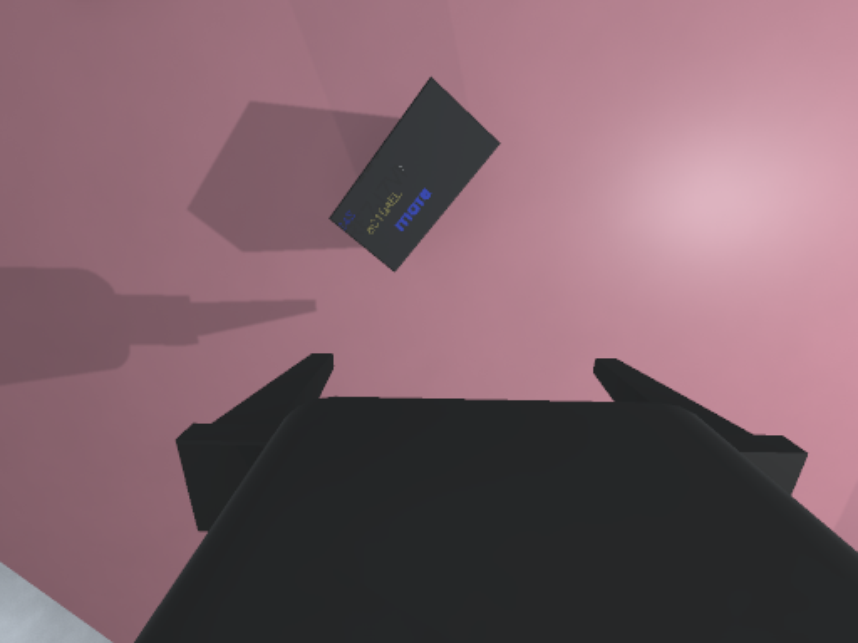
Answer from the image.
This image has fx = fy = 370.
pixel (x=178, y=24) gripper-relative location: left: 5.6 inches, up: 5.3 inches, forward: 4.8 inches
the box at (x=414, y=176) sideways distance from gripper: left: 0.7 inches
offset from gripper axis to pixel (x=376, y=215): left: 1.2 inches, up: 1.7 inches
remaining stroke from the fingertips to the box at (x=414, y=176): 1.4 inches
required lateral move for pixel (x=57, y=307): left
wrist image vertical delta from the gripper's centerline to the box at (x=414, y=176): up: 2.3 inches
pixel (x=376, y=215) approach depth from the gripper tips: 1.4 inches
